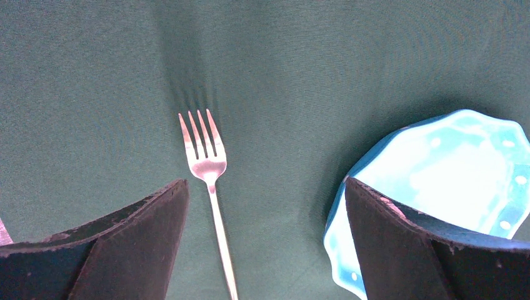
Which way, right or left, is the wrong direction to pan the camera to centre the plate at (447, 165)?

left

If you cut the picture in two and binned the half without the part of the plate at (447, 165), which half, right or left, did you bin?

left

